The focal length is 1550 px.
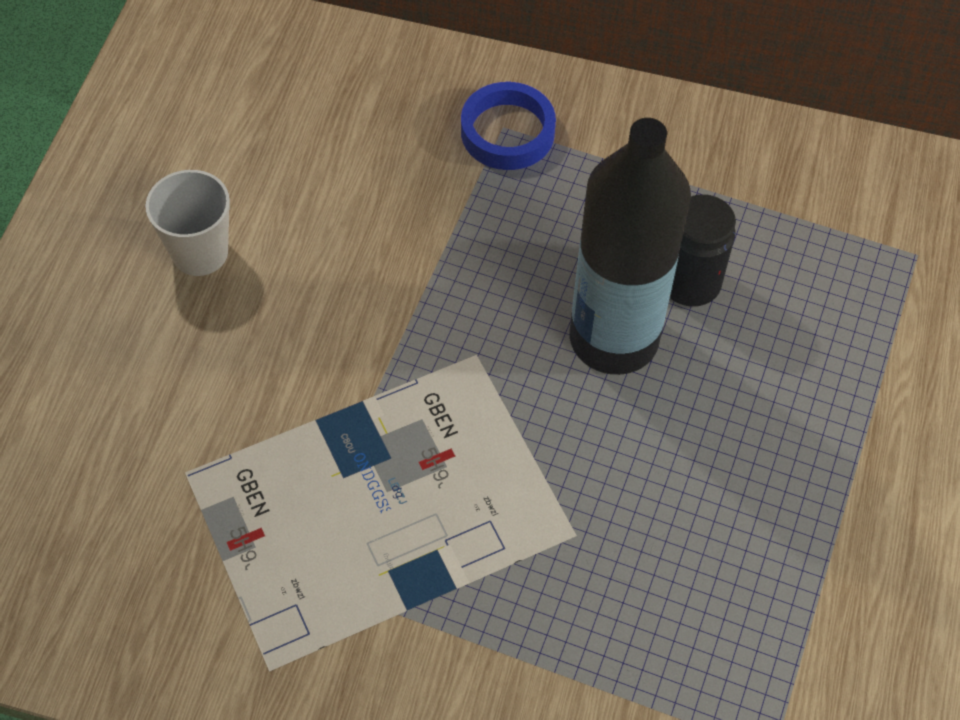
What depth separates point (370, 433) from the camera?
144.9cm

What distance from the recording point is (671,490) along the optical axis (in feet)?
4.669

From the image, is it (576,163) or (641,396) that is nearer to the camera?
(641,396)

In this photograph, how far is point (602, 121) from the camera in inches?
64.70

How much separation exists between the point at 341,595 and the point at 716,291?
470mm

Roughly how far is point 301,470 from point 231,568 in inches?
4.43

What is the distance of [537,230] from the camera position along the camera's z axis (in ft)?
5.151

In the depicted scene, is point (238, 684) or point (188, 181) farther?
point (188, 181)

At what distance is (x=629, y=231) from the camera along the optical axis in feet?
4.215

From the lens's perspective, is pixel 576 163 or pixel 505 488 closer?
pixel 505 488

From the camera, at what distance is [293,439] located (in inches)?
56.88

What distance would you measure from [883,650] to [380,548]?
450 millimetres

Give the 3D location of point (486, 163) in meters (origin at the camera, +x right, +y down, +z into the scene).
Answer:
(0.007, -0.204, 1.608)

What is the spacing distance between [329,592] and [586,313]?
34.2cm

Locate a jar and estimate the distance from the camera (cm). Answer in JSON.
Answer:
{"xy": [703, 251], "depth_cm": 144.4}

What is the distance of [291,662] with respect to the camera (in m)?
1.335

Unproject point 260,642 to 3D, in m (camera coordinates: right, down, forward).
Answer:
(-0.190, 0.245, 1.343)

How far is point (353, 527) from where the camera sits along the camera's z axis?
4.593 ft
